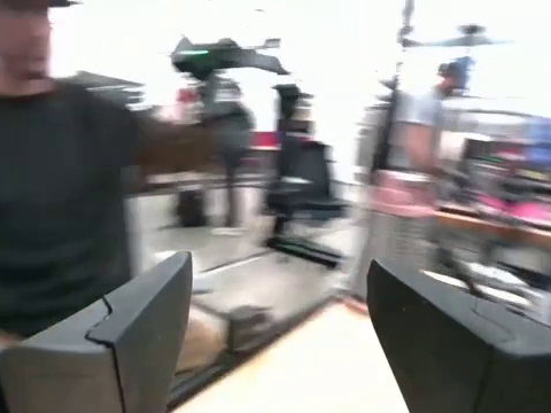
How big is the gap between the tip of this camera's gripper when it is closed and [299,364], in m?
0.409

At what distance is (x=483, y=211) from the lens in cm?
203.3

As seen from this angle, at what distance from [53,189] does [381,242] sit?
54.2 cm

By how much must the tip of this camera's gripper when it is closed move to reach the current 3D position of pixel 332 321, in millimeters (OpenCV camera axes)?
(87, 166, 494)

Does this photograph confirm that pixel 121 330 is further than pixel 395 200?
No

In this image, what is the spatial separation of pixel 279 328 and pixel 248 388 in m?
0.133

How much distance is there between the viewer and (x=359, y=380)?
462 millimetres

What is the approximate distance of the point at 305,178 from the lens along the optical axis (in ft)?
11.896

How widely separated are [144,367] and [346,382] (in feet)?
1.438

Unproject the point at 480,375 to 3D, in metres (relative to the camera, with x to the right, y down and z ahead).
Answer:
(0.034, 0.028, 0.064)

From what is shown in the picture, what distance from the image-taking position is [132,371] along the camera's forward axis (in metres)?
0.063

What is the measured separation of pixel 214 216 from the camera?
426.0cm

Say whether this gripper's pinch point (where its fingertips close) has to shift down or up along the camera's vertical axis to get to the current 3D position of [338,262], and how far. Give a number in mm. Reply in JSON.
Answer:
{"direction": "down", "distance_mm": 114}

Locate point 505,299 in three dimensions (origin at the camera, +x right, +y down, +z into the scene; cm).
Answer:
(43.6, 17.8, 74.3)

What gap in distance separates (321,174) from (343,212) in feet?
1.374

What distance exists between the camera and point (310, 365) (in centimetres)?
47.6

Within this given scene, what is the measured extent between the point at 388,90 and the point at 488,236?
130.9 centimetres

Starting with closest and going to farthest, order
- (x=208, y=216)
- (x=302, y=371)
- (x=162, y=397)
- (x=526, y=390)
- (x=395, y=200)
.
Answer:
(x=526, y=390) → (x=162, y=397) → (x=302, y=371) → (x=395, y=200) → (x=208, y=216)

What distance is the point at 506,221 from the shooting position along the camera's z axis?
1868 mm

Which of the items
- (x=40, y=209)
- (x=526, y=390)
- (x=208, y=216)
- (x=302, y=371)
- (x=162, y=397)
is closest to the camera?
(x=526, y=390)

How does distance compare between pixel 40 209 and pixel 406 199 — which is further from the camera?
pixel 406 199

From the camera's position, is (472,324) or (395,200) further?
(395,200)

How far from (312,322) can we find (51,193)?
18.00 inches

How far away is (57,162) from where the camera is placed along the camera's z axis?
1.839ft

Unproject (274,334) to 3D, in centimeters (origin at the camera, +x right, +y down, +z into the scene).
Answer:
(-0.2, 17.8, 52.3)

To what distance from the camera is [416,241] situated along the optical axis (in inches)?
25.86

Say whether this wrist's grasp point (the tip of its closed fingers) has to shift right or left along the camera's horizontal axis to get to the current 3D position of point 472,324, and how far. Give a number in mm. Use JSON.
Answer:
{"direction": "right", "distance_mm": 32}
